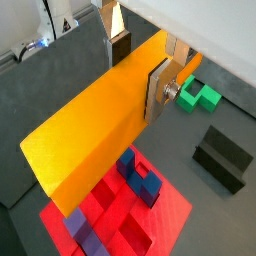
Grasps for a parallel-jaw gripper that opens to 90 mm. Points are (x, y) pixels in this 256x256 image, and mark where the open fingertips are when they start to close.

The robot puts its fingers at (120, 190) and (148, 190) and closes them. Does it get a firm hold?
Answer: No

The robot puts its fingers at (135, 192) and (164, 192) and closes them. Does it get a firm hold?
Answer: Yes

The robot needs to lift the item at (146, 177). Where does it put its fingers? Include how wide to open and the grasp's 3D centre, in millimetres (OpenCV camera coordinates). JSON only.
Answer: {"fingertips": [[140, 179], [160, 202]], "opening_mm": 53, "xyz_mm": [52, 95, 321]}

